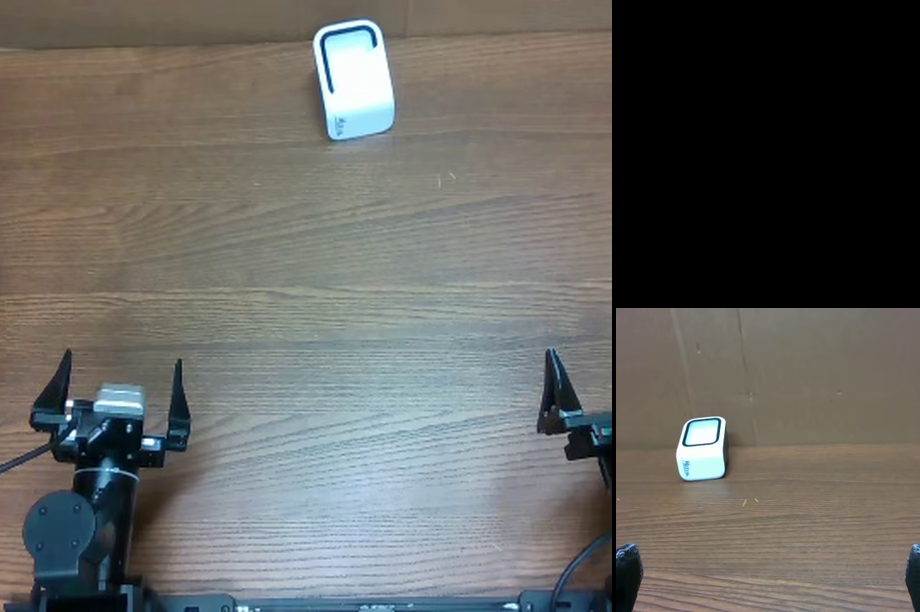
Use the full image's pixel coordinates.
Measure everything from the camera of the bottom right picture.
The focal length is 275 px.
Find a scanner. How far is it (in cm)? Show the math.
Location: (703, 448)
Edge pixels: (677, 450), (726, 447)
Span in pixels = sqrt((726 - 677)^2 + (450 - 447)^2) = 49 px
Real span ≈ 9.4 cm
Depth = focal length * real span / span in pixels = 275 * 9.4 / 49 = 52.8 cm
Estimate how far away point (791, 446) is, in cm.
63.8
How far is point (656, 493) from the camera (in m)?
0.504
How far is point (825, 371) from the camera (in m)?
0.561
